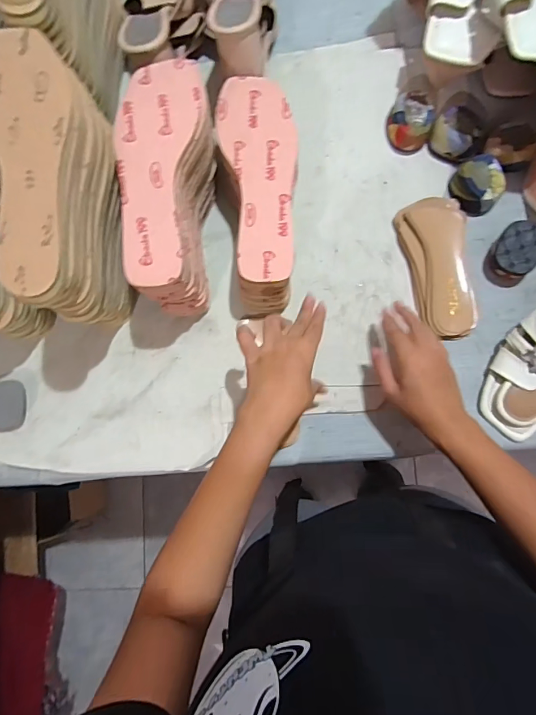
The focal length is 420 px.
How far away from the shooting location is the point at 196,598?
325mm

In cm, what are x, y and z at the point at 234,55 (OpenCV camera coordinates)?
(-3.8, -33.8, 47.1)

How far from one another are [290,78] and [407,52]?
0.501 feet

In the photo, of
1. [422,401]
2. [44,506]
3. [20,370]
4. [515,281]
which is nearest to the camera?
[422,401]

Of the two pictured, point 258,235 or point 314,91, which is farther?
point 314,91

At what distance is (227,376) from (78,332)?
0.671ft

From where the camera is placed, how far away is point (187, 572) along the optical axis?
33.3 cm

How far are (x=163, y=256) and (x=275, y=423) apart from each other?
0.622ft

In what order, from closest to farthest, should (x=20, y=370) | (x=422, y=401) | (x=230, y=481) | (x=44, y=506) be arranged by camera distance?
(x=230, y=481), (x=422, y=401), (x=20, y=370), (x=44, y=506)

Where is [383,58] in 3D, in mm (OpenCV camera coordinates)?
(151, -391, 551)

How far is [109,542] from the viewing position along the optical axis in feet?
4.165

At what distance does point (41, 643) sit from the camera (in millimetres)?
980

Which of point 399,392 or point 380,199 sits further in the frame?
point 380,199

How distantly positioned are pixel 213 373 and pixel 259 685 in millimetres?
362

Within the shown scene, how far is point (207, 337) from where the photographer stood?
531mm

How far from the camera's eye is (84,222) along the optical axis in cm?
39.2

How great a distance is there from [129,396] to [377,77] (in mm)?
526

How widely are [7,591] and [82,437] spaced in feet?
2.397

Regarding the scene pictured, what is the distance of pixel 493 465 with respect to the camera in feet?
1.229

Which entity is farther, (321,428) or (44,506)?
(44,506)

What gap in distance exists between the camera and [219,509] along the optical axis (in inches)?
13.60

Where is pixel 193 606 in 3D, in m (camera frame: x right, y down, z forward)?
(-0.057, 0.191, 0.323)

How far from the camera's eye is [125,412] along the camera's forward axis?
52.5 centimetres
